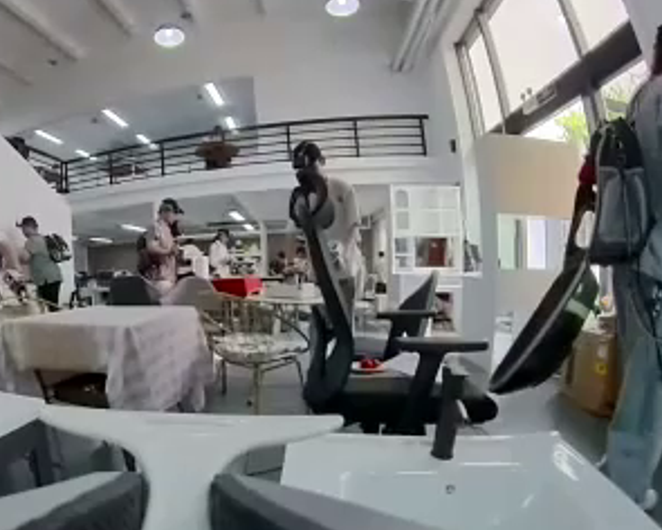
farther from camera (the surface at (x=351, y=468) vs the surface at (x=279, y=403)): surface at (x=279, y=403)
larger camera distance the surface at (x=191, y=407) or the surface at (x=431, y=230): surface at (x=431, y=230)
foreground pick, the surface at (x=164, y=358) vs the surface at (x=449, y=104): surface at (x=164, y=358)
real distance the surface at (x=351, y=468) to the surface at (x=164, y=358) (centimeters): 83
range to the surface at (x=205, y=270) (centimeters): 327
